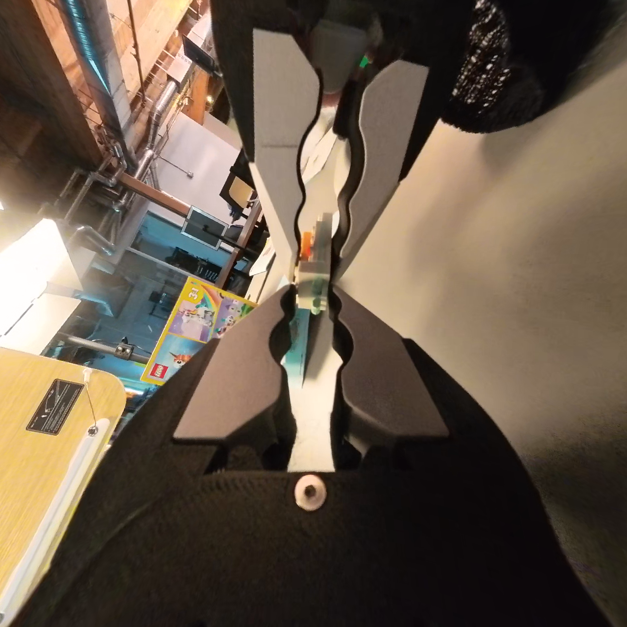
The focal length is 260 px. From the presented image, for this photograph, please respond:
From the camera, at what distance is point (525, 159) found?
0.147 m

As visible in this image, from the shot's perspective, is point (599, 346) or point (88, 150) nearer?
point (599, 346)

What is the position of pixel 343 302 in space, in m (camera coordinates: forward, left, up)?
(0.116, -0.013, 0.005)

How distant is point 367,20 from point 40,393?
21.27 inches

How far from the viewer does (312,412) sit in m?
0.228

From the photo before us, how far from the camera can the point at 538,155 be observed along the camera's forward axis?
141mm

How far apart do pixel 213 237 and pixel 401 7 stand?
2339 millimetres

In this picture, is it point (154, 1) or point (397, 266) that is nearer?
point (397, 266)

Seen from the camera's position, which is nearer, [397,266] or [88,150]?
[397,266]

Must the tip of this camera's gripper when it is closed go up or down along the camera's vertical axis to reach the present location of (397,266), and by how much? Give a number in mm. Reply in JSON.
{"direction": "up", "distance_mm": 22}

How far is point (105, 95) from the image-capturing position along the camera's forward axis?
3.211 metres

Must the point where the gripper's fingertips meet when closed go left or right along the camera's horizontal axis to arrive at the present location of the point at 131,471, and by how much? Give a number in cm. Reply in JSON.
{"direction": "left", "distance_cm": 4.0}

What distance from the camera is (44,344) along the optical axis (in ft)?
1.939

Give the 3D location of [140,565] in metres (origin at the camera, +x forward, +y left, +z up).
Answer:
(0.041, 0.027, -0.040)

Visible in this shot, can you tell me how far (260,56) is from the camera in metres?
0.093

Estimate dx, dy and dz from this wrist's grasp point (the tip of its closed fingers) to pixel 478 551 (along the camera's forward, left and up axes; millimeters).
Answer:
(-109, -27, -54)

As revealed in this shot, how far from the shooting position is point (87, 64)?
2826 millimetres

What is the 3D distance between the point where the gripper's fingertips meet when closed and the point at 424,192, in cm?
13.9

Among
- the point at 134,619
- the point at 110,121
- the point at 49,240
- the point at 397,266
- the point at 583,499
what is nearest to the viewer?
the point at 134,619

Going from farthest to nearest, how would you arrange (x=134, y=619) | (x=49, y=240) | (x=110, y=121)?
(x=110, y=121), (x=49, y=240), (x=134, y=619)

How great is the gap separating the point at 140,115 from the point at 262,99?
6.887 metres

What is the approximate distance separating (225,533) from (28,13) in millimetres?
4077

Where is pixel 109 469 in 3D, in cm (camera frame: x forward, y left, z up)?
(5.7, 4.4, -3.4)

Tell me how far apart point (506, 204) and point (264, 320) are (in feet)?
0.486

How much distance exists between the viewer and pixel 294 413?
0.833 ft

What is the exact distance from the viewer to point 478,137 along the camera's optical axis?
186mm

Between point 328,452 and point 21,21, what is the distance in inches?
159.29
